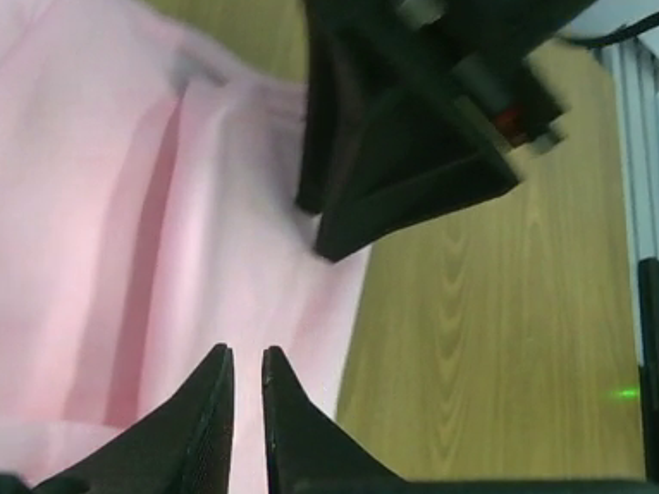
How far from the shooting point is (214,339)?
0.240 meters

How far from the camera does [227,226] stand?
0.261 meters

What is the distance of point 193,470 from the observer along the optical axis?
8.7 cm

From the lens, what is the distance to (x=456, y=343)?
1.109ft

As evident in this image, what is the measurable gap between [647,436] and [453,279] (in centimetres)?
19.9

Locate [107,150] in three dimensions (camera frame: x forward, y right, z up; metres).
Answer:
(0.235, -0.079, 0.034)

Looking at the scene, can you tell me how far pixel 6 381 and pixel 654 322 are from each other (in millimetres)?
432

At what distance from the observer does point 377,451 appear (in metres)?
0.280

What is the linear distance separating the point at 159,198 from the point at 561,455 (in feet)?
0.860

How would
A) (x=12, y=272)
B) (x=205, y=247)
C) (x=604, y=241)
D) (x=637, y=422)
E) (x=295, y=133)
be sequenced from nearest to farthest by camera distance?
(x=12, y=272)
(x=205, y=247)
(x=295, y=133)
(x=637, y=422)
(x=604, y=241)

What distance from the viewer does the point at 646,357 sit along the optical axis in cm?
47.4

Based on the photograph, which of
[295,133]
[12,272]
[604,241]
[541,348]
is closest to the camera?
[12,272]

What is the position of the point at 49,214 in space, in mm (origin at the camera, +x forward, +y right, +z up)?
(213, -91, 11)

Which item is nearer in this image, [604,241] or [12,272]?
[12,272]

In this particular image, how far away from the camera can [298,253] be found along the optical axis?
11.06 inches

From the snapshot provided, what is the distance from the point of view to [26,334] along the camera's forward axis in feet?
0.643

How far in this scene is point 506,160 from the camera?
0.225 metres

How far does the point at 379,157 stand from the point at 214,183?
72 millimetres

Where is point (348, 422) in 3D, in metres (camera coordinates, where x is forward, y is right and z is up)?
(0.274, 0.007, -0.072)

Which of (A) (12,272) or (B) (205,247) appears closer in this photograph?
(A) (12,272)

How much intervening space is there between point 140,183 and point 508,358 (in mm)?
221

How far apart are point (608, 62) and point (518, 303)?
30.8 centimetres
